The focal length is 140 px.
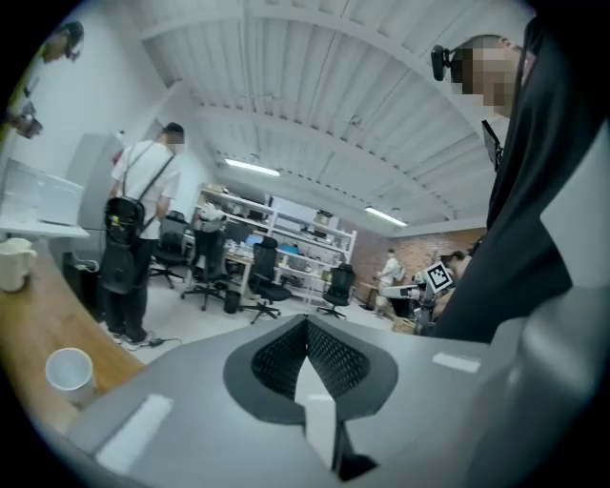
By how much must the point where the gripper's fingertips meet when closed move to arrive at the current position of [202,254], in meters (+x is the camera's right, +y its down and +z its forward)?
(-1.246, 0.080, 1.446)

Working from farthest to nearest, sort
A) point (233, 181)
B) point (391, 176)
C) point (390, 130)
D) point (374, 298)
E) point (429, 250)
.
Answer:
point (374, 298) > point (233, 181) > point (429, 250) > point (391, 176) > point (390, 130)

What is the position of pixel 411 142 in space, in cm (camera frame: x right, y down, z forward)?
(145.6, -136.0, 142.4)

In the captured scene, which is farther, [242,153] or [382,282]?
[382,282]

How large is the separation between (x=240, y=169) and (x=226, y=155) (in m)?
0.500

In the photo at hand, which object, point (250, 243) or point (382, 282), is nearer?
point (250, 243)

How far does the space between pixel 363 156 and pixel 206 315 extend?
10.207 feet

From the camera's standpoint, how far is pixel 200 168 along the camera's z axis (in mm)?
2553

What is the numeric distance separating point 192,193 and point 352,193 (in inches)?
146.28

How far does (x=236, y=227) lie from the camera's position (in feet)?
8.366

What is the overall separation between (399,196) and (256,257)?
3153mm

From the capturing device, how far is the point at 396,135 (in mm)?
1441

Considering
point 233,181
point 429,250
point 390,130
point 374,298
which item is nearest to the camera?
point 390,130

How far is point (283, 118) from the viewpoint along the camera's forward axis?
173.2 cm

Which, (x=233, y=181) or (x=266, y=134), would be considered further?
(x=233, y=181)

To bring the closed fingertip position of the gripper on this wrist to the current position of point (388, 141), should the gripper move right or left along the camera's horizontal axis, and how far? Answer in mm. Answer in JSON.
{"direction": "right", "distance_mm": 1182}

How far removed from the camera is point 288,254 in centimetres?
306.6

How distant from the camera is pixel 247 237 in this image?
101.62 inches

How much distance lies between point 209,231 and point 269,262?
0.922 metres

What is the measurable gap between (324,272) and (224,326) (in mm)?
2612

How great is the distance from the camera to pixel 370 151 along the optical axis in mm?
1899

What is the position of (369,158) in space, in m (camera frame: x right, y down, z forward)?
(1.055, -1.350, 1.978)

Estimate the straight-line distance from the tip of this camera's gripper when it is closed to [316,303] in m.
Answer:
3.438

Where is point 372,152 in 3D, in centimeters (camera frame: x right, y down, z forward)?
(108.3, -143.5, 190.6)

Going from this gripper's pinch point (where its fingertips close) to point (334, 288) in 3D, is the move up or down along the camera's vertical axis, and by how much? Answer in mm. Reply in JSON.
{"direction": "down", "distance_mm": 885}

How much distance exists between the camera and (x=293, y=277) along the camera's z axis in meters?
3.797

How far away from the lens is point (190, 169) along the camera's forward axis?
221.5cm
